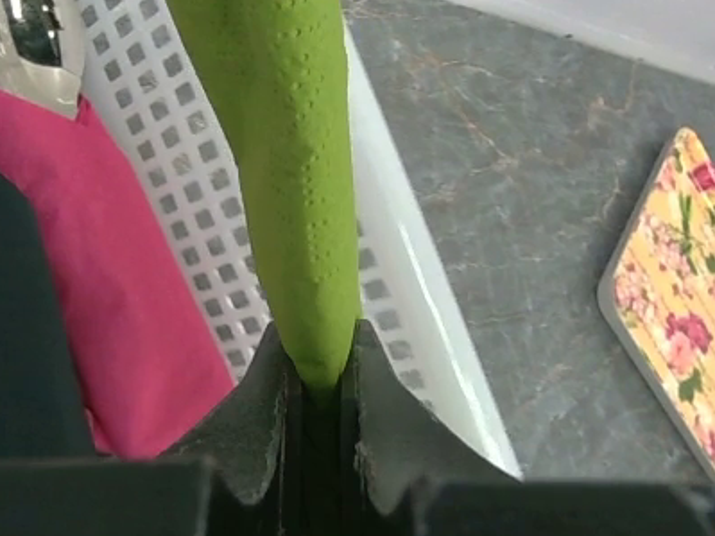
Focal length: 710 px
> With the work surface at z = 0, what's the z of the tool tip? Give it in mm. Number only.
135
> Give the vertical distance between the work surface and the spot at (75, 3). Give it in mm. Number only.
27
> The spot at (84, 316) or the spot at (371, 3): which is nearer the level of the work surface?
spot at (371, 3)
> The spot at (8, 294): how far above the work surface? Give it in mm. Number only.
29
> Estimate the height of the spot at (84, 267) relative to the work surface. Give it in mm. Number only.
27
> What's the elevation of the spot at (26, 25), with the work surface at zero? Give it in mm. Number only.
35
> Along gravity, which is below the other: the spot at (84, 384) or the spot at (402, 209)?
spot at (84, 384)
